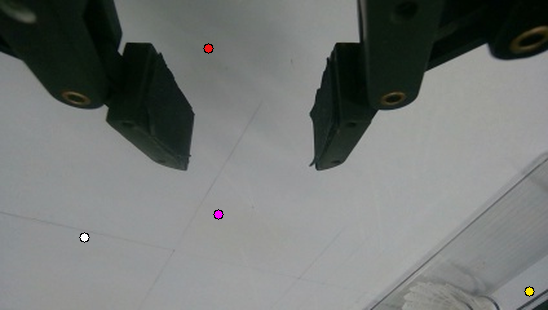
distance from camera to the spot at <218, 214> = 20.5 centimeters.
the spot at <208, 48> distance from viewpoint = 14.4 centimeters.
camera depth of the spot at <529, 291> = 37.5 centimeters.
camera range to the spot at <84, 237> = 19.4 centimeters.
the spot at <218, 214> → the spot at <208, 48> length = 11.6 centimeters.
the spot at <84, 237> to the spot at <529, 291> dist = 52.2 centimeters.
